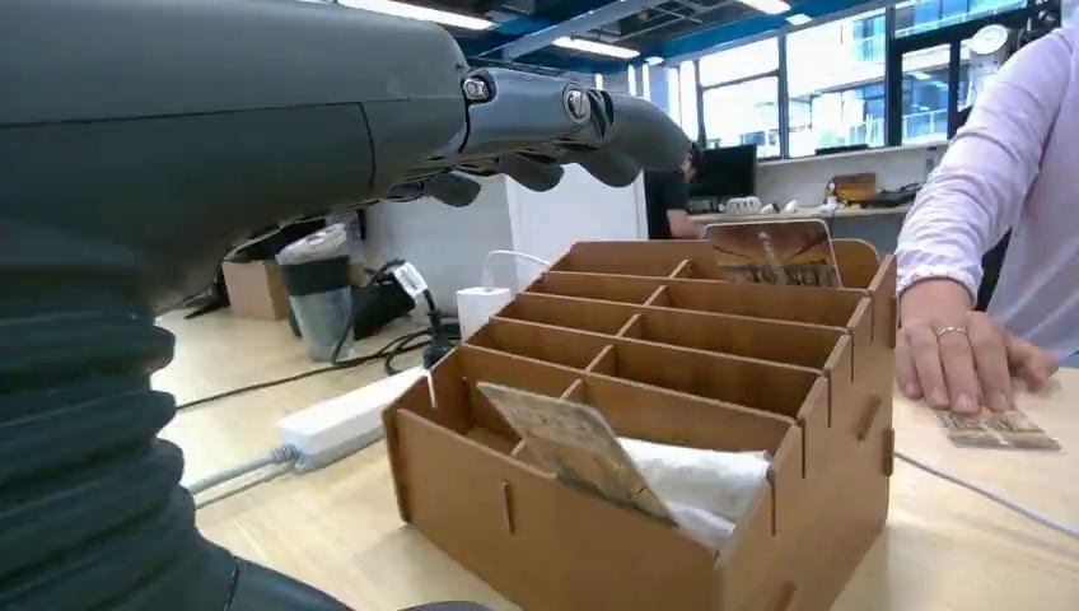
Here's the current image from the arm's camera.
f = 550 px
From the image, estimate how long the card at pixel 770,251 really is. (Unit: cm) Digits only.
4.9
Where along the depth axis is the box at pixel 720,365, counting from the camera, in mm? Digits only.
216
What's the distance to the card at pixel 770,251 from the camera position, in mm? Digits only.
231
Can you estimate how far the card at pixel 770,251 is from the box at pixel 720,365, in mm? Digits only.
56
